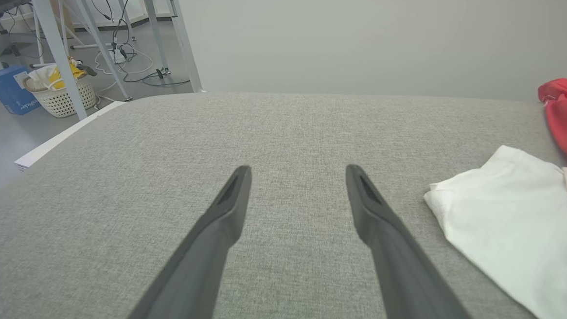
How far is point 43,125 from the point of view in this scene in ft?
3.553

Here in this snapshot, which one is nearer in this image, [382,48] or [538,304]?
[538,304]

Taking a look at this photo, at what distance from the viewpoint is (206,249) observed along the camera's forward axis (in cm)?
6.8

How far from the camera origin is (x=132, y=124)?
303mm

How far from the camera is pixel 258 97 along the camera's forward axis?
351 mm

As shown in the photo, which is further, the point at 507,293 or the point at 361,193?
the point at 507,293

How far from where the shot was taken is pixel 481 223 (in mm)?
156

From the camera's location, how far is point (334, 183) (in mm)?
196

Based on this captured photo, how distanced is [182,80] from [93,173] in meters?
1.308

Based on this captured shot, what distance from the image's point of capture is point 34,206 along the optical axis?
206 mm

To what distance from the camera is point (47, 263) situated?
16.2 cm

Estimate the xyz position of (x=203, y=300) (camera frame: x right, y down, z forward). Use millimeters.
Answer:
(-21, 37, 62)

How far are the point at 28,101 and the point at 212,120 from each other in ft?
4.941

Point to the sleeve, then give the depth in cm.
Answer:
(508, 218), 15.8 cm

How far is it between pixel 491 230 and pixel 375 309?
0.324 ft

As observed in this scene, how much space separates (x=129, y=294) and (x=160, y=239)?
1.44 inches

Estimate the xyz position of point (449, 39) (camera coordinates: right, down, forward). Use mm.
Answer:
(338, -246, 462)

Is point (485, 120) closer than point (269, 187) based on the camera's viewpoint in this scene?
No

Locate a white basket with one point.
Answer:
[63, 94]

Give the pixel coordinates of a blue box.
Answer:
(9,87)
